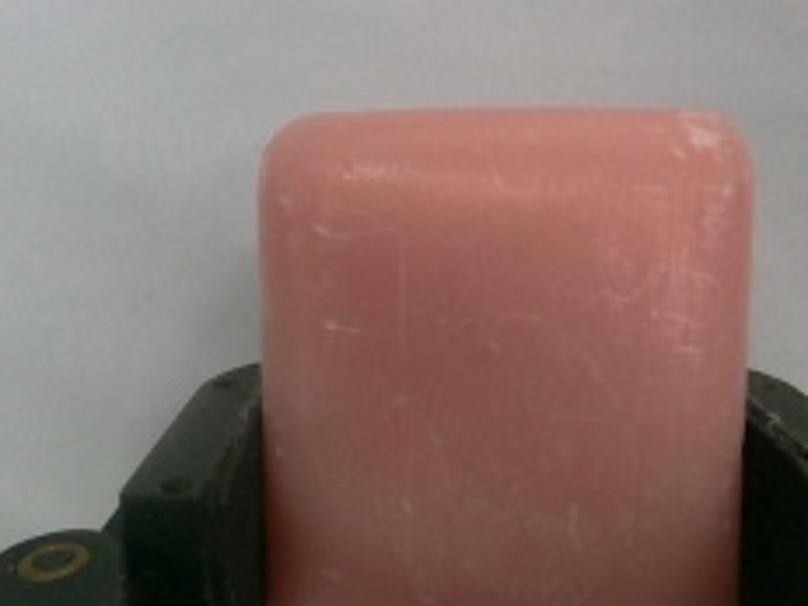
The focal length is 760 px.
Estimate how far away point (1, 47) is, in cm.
10.4
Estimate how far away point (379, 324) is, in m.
0.069
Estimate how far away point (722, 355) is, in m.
0.069
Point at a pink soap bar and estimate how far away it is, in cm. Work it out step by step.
Location: (505, 246)
Endpoints: (267, 453), (739, 453)
Size in pixels = 739 − 267 = 472 px
Real size ≈ 4.5 cm
Depth = focal length × real size / size in pixels = 760 × 4.5 / 472 = 7.2 cm
